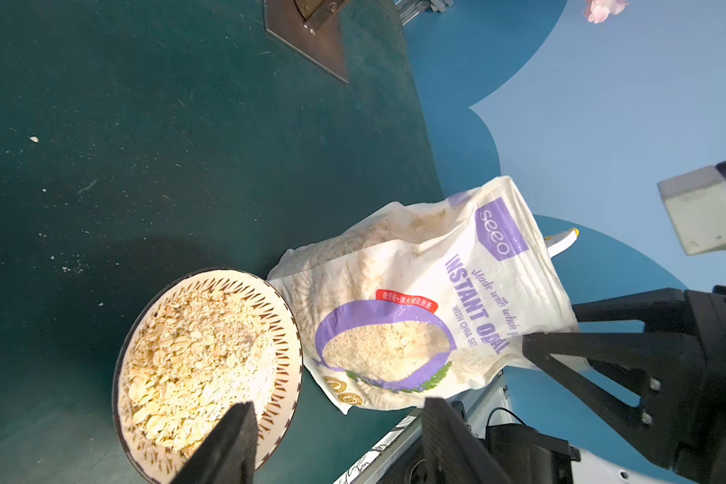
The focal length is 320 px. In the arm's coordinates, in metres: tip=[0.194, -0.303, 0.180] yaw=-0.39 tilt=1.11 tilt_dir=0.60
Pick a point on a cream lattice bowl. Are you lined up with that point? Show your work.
Cream lattice bowl: at (234, 286)
Where the gripper would land if it went straight down: (167, 384)
Gap right in the picture ~ 0.030 m
Gap up in the picture ~ 0.055 m
Picture right, in the arm's axes = (cos(yaw), sin(yaw)) = (cos(-0.39), sin(-0.39)) = (0.925, -0.380)
Picture up, in the arm's axes = (-sin(yaw), cos(yaw)) = (0.380, 0.925)
Move = gap right * picture right + gap up * picture up = 0.030 * (0.925, -0.380) + 0.055 * (0.380, 0.925) = (0.049, 0.039) m
New position = tip + move = (0.194, -0.303) + (0.049, 0.039) = (0.243, -0.264) m
Length of the move = sqrt(0.049**2 + 0.039**2) = 0.063 m
Lined up (within 0.02 m)? 0.063 >= 0.02, so no
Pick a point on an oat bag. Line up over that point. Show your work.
Oat bag: at (417, 297)
Where the gripper would land if it went straight down: (167, 384)
Gap right in the picture ~ 0.111 m
Gap up in the picture ~ 0.047 m
Picture right, in the arm's axes = (cos(yaw), sin(yaw)) = (cos(-0.39), sin(-0.39)) = (0.925, -0.380)
Picture up, in the arm's axes = (-sin(yaw), cos(yaw)) = (0.380, 0.925)
Move = gap right * picture right + gap up * picture up = 0.111 * (0.925, -0.380) + 0.047 * (0.380, 0.925) = (0.121, 0.001) m
New position = tip + move = (0.194, -0.303) + (0.121, 0.001) = (0.315, -0.302) m
Length of the move = sqrt(0.121**2 + 0.001**2) = 0.121 m
Lined up already (within 0.02 m)? 0.121 >= 0.02, so no
